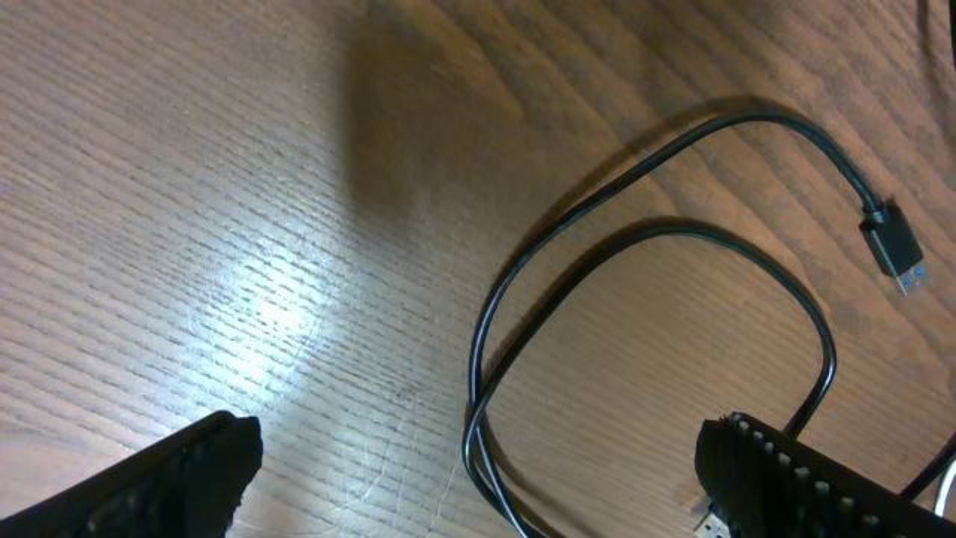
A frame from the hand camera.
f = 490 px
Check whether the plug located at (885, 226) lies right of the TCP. yes
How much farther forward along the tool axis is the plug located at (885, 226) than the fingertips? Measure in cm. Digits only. 11.2
